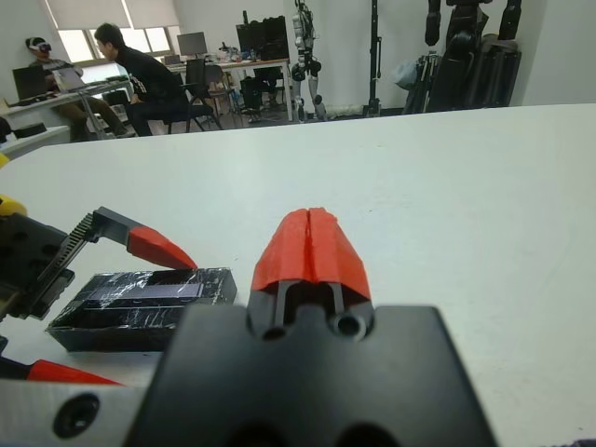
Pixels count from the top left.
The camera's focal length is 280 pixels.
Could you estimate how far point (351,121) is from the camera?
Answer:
0.635 m
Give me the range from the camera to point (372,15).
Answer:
2.677 m
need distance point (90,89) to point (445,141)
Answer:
3.307 m
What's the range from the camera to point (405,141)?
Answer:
0.487 m
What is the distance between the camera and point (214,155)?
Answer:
0.524 m
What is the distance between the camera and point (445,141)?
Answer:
0.466 m
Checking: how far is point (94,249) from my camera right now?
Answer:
0.294 m
